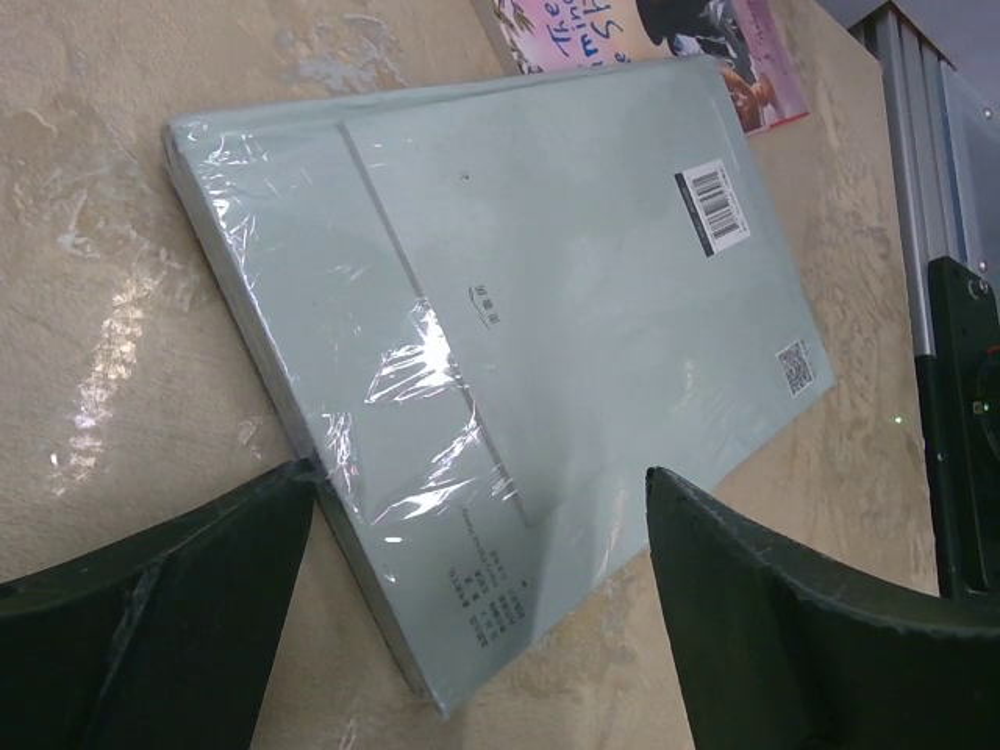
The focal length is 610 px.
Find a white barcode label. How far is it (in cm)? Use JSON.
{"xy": [713, 207], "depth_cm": 22.9}
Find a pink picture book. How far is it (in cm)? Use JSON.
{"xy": [539, 35], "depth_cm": 22.4}
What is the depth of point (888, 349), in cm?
33.8
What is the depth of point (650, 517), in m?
0.143
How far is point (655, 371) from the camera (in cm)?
19.6
